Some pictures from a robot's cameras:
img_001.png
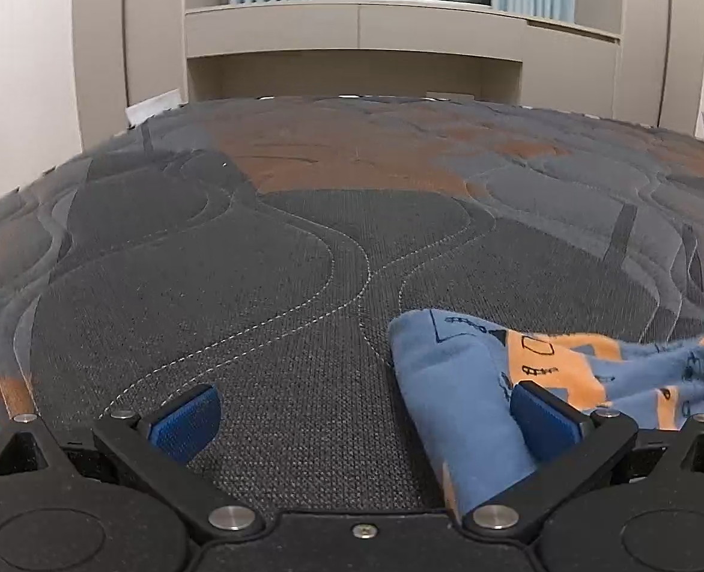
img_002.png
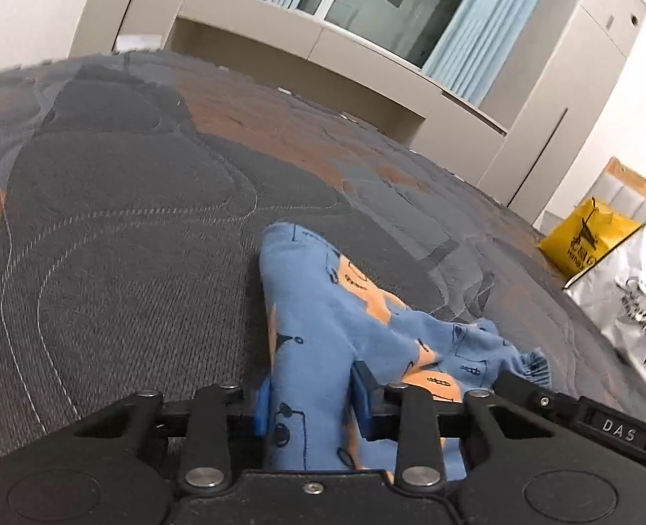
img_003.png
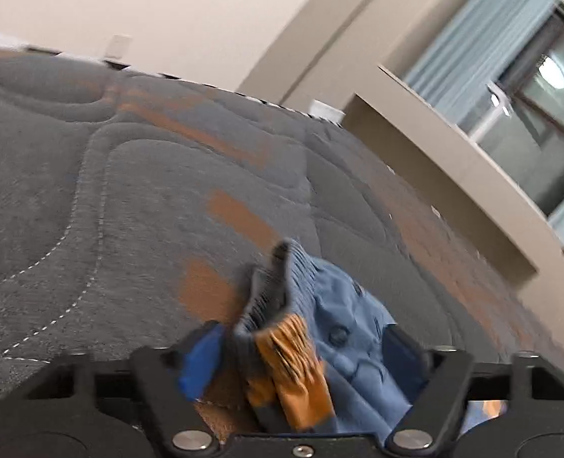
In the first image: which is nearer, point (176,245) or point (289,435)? point (289,435)
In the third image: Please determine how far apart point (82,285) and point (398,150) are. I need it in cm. 216.9 centimeters
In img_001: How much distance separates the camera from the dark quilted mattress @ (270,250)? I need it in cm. 32.9 centimeters
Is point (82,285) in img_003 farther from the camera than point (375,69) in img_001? no
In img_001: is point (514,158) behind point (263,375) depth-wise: yes
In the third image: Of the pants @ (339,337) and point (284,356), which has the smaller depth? point (284,356)
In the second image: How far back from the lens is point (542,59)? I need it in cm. 161.2 centimeters
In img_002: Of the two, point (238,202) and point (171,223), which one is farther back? point (238,202)
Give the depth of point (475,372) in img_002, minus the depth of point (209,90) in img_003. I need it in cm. -29.7 centimeters
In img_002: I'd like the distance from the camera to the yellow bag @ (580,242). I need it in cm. 84.9 centimeters
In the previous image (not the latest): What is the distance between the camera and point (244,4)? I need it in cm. 138.1 centimeters
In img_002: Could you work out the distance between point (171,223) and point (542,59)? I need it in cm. 226.2 centimeters
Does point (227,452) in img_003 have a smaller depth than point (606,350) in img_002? yes
